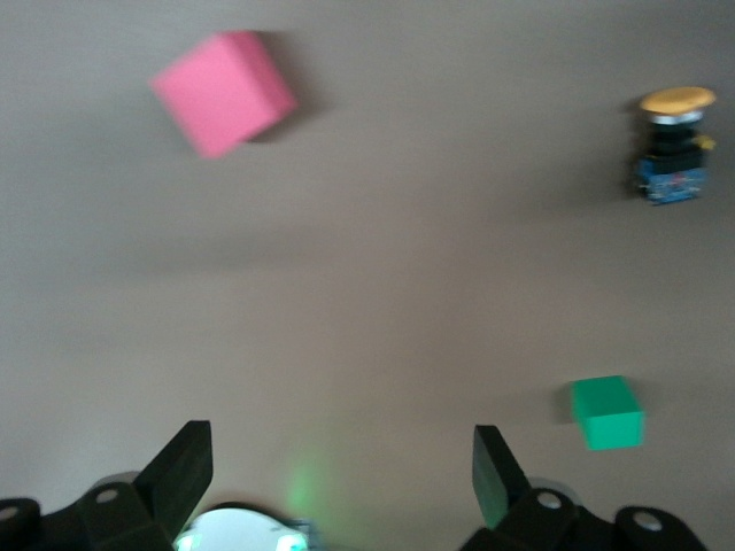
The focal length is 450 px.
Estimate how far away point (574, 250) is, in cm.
39.3
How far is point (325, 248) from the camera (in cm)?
40.9
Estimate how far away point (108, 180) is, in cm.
38.9
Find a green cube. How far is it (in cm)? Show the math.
Position in the image: (609, 413)
Edges: (604, 378), (612, 447)
Size in the image = sqrt((612 - 604)^2 + (447 - 378)^2) = 69 px
Actual size ≈ 6.8 cm
Depth = focal length * actual size / size in the image = 450 * 6.8 / 69 = 44.3 cm
